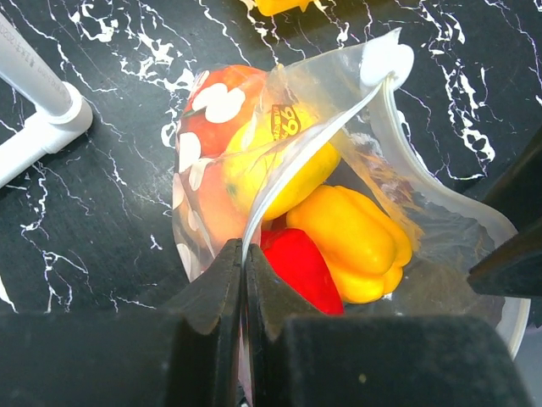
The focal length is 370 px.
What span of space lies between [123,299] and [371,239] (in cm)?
21.7

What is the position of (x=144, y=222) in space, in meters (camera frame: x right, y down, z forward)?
(-0.113, 0.017, 0.319)

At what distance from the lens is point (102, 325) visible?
0.032 metres

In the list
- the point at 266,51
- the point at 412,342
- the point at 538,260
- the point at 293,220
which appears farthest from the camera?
the point at 266,51

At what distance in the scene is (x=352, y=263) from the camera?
23.2 centimetres

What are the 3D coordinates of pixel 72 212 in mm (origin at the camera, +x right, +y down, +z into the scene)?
(-173, 8, 308)

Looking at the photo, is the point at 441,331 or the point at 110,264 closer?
the point at 441,331

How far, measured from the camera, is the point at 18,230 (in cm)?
29.8

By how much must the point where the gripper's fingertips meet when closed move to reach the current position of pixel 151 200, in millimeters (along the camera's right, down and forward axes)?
(-96, -22, 173)

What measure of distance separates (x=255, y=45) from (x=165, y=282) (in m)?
0.237

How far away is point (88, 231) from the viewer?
30.9 cm

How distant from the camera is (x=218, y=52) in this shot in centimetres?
34.3

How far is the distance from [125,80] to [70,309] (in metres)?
0.208

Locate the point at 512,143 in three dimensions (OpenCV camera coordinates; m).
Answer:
(0.254, -0.063, 0.398)

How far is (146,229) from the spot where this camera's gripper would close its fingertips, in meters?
0.197

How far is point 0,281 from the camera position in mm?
292

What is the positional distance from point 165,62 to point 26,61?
0.498ft

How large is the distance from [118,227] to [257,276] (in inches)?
9.78

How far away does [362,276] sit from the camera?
0.776ft

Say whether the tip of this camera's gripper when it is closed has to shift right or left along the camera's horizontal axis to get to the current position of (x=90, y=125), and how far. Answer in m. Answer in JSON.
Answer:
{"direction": "left", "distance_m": 0.142}

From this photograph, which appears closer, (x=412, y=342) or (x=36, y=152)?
(x=412, y=342)

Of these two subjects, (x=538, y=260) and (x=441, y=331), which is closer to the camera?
(x=441, y=331)

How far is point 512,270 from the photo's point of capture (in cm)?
15.1

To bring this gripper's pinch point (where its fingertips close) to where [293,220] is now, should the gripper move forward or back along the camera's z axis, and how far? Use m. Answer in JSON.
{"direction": "forward", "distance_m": 0.095}

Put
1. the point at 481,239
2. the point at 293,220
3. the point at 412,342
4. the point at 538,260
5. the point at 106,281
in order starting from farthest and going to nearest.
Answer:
1. the point at 106,281
2. the point at 293,220
3. the point at 481,239
4. the point at 538,260
5. the point at 412,342

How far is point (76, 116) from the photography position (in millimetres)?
273

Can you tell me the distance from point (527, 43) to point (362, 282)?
356mm
